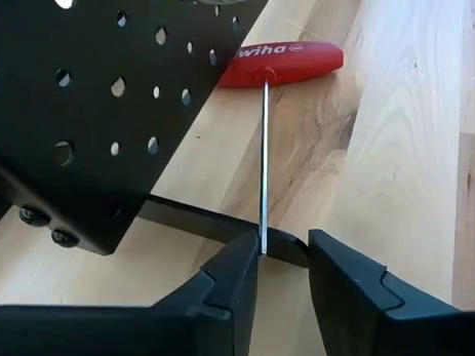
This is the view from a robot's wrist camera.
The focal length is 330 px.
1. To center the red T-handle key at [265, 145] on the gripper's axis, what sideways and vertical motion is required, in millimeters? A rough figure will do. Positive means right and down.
[-4, -20]
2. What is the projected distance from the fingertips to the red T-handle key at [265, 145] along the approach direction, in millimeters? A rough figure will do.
66
